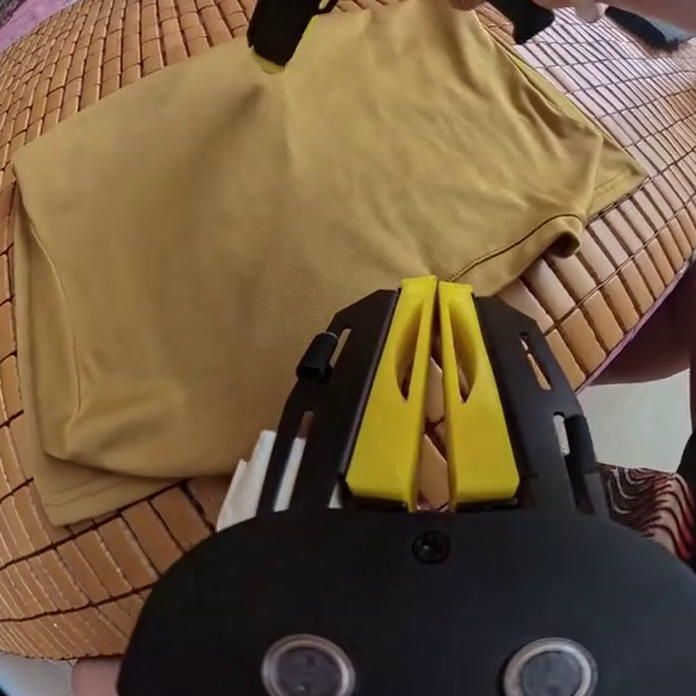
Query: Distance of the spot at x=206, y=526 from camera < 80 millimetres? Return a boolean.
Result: false
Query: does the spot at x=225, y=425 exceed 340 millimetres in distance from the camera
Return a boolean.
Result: false
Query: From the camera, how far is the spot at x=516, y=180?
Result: Around 182 millimetres.
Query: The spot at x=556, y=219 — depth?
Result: 165 millimetres.
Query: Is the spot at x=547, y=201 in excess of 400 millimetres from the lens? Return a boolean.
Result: false
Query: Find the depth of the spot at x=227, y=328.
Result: Around 169 millimetres.
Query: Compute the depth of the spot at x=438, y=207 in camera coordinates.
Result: About 178 millimetres.
